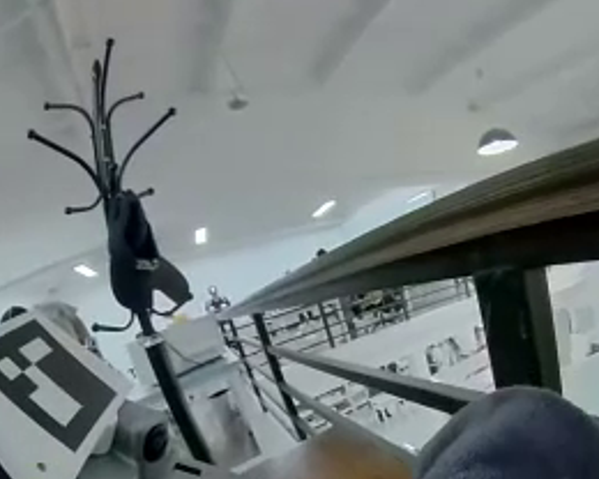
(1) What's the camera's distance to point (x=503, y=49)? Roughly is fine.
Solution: 423 centimeters
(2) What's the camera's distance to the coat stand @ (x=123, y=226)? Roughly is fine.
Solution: 87 centimeters
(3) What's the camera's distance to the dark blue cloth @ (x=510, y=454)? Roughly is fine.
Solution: 8 centimeters
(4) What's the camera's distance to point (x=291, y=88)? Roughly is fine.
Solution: 498 centimeters
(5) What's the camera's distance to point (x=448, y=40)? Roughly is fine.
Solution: 424 centimeters
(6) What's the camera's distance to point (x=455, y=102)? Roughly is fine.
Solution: 546 centimeters
